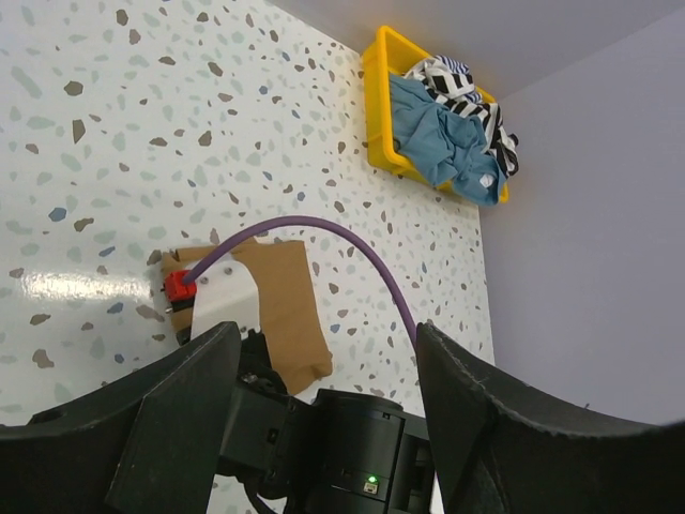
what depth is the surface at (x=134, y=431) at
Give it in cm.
About 7.3 centimetres.

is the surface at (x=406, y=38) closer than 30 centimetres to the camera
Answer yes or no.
No.

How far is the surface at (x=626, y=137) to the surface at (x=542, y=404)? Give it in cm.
About 87.5 centimetres.

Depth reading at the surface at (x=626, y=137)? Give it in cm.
About 76.5 centimetres.

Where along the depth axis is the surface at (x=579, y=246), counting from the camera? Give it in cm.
About 80.6 centimetres.

